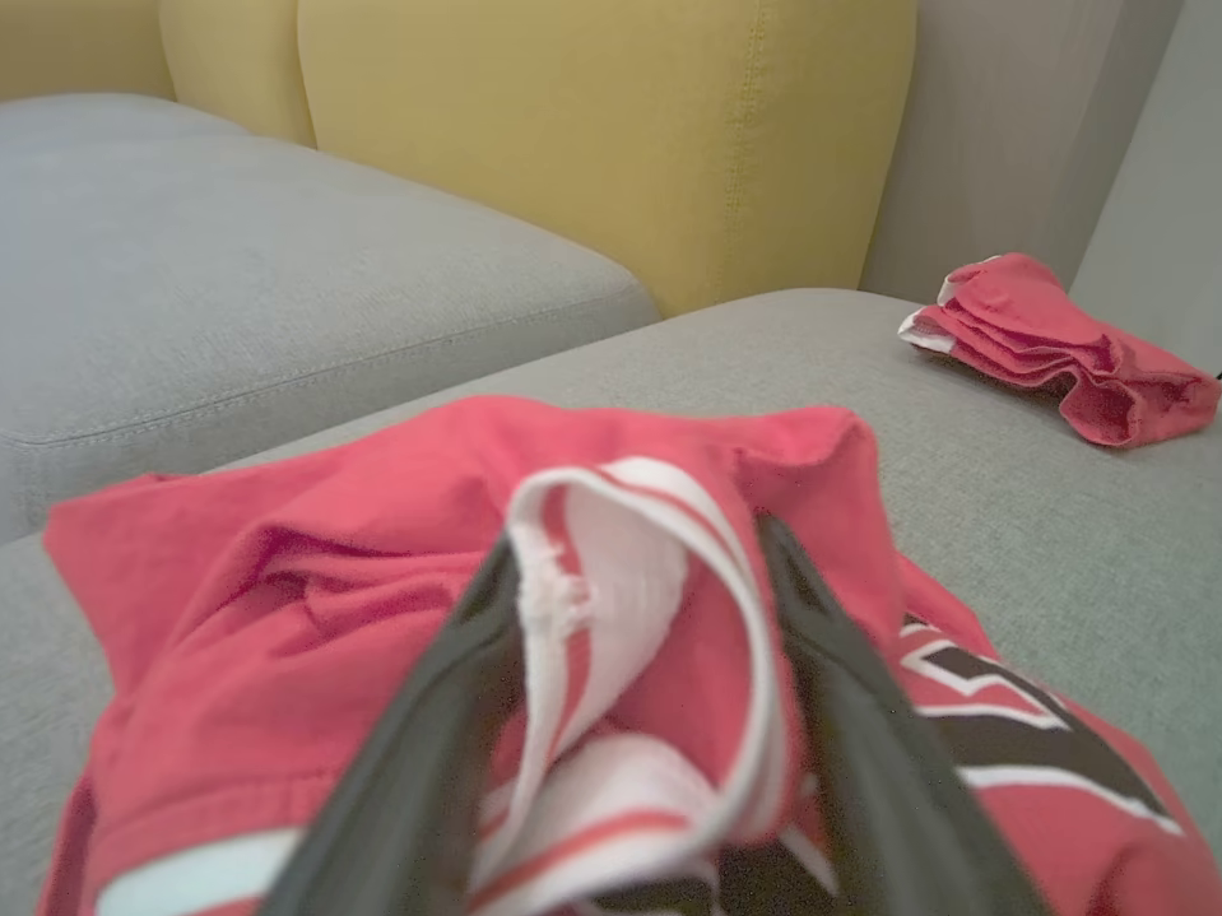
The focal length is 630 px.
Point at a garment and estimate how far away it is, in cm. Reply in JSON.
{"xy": [1007, 322], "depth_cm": 33.9}
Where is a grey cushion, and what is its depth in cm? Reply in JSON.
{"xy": [226, 291], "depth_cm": 46.8}
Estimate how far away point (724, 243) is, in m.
0.639
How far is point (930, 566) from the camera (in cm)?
22.2
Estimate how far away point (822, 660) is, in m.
0.077
